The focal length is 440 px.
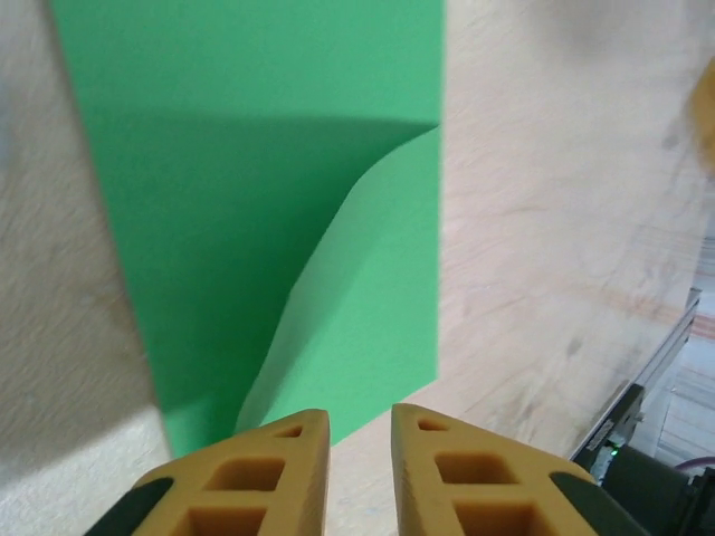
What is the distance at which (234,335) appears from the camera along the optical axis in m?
0.106

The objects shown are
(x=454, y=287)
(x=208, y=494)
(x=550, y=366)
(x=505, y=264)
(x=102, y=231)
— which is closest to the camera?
(x=208, y=494)

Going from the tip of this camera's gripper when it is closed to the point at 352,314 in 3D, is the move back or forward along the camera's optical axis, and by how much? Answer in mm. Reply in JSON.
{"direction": "forward", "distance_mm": 39}

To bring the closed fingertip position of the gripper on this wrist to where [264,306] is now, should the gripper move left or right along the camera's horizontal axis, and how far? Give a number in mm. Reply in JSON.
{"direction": "left", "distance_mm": 23}

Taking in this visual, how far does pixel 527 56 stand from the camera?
0.514 ft

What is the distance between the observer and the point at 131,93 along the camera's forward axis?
0.078 meters

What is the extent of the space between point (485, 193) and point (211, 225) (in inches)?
4.20

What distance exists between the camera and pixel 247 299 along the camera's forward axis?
4.18 inches

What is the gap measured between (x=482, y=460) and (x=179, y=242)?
7.1 cm

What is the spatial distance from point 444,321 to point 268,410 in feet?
0.253

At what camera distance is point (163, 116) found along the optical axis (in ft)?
0.270

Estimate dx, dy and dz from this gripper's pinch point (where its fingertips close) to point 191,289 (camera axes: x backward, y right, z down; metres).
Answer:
(-0.002, -0.036, -0.029)

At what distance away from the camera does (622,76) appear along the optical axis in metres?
0.216

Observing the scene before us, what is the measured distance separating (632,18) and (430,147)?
0.153 metres

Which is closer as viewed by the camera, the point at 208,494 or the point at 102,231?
the point at 208,494

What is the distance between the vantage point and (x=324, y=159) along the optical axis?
11.0 cm

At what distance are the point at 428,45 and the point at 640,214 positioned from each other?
252mm

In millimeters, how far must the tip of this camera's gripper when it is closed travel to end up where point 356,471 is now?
75

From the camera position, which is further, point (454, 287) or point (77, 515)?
point (454, 287)

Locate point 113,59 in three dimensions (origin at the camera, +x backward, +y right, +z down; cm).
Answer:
(-7.4, -4.1, -3.6)

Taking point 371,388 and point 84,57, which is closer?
point 84,57

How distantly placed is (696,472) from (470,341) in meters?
0.302

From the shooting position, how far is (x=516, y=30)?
148 millimetres

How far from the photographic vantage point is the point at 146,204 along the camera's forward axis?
85mm

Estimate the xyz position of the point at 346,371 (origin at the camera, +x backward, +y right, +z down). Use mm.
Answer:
(-138, -2, 34)

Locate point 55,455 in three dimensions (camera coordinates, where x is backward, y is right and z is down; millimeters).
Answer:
(-86, -60, 38)

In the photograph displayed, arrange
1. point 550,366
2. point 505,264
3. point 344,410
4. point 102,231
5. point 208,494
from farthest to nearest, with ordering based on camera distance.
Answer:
point 550,366 → point 505,264 → point 344,410 → point 102,231 → point 208,494
